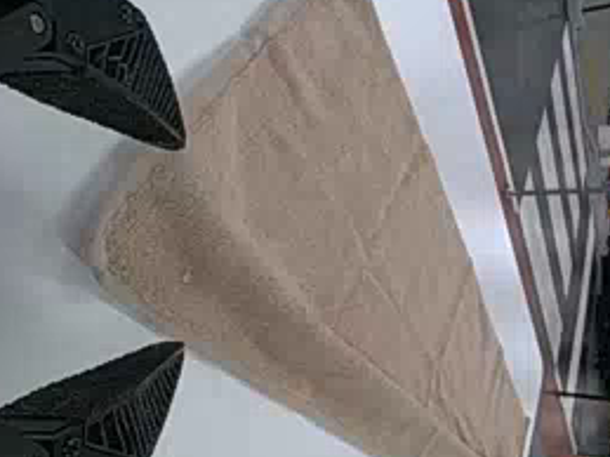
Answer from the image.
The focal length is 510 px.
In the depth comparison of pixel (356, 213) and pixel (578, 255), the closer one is pixel (356, 213).
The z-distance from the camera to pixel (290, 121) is 358 mm.
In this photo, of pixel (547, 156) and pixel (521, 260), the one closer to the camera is pixel (521, 260).
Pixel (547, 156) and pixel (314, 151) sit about 5125 mm from each other.
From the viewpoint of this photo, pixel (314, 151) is 377 mm away.
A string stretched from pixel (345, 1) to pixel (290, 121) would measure 128 mm.
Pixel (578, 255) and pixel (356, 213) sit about 6962 mm from each other.
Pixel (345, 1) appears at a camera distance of 412 mm.
